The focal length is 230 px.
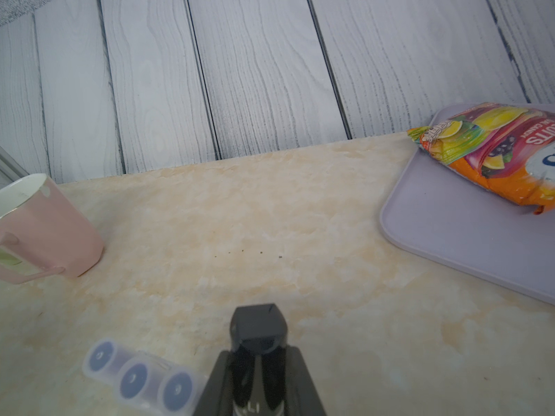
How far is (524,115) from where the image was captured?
0.255m

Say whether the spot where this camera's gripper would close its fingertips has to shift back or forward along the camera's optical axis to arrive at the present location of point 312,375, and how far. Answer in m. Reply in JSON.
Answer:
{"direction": "forward", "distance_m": 0.076}

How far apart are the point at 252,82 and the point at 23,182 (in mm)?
313

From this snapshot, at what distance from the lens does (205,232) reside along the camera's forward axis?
0.927 feet

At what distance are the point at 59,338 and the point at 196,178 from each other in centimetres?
25.3

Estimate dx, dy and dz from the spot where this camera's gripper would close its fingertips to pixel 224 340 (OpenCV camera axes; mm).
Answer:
(-37, 51, 100)

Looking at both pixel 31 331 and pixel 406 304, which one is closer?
pixel 406 304

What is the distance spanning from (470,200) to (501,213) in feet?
0.077

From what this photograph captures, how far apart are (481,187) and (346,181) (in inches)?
4.90

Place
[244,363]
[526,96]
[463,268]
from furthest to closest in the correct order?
[526,96] > [463,268] > [244,363]

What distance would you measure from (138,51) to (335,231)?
380 millimetres

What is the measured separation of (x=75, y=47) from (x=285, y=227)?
1.408ft

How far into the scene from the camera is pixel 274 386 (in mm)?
79

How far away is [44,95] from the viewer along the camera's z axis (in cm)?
38.8

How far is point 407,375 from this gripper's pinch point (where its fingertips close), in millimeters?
127

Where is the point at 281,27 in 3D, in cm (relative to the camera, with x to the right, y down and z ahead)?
(0.3, -22.0, 32.1)

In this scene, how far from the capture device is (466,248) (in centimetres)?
21.1

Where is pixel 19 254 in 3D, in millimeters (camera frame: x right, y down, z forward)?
(-262, 43, 207)

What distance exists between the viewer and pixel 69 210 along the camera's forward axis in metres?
0.245

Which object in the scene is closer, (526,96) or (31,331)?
(31,331)

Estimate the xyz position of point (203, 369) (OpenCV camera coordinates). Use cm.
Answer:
(-6.1, 12.3, 17.9)

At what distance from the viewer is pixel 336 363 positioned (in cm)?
17.0

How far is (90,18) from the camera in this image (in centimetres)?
33.5

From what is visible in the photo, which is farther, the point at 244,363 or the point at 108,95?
the point at 108,95

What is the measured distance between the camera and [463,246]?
0.213 m

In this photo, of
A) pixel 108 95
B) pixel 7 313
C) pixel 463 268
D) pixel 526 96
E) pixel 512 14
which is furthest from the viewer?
pixel 108 95

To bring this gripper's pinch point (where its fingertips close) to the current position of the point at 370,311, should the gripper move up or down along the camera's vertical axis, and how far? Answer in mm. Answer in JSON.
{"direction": "down", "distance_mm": 22}
